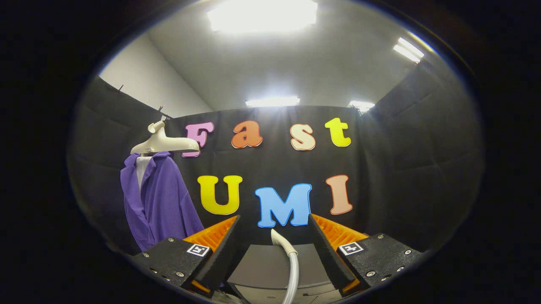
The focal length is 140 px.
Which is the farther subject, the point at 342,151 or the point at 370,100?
the point at 370,100

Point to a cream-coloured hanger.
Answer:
(163,143)

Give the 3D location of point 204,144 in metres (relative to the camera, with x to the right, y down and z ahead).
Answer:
(-0.538, -0.116, 0.954)

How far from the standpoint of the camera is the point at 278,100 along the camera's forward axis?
2.917m

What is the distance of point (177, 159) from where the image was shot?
90.0 cm

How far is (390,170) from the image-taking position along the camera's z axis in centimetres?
59.4

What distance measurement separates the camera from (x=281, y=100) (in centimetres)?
290.6

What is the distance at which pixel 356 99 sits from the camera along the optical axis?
263.7 centimetres

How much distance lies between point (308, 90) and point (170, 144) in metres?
2.900

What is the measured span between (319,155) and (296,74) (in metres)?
2.084

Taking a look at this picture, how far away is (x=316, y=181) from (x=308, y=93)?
259.7 cm

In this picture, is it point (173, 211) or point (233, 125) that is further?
point (233, 125)

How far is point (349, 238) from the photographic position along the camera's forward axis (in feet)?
0.270

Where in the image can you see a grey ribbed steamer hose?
[293,264]

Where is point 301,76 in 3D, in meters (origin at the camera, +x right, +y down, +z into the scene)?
(0.481, -1.718, 2.123)

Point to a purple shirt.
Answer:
(158, 198)

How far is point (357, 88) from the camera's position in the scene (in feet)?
7.272

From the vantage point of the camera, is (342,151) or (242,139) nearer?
(342,151)

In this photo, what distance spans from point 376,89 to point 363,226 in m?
3.152

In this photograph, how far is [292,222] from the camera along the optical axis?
0.732 metres

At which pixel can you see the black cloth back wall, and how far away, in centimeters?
(380, 169), 67.4 centimeters
